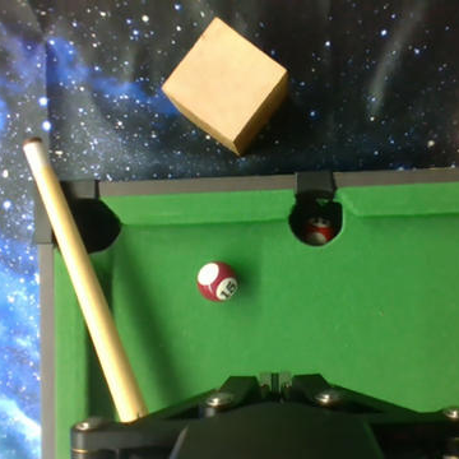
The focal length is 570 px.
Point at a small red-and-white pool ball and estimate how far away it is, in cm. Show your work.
Pixel: (218, 276)
Edges: (217, 262), (217, 301)
Size in pixels = 301 - 262 = 39 px
Actual size: about 2.3 cm
Distance = focal length * actual size / size in pixels = 570 * 2.3 / 39 = 33.6 cm
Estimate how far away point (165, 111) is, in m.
0.421
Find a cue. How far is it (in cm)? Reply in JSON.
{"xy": [116, 365], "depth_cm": 32.9}
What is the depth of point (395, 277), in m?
0.364
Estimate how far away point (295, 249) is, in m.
0.364
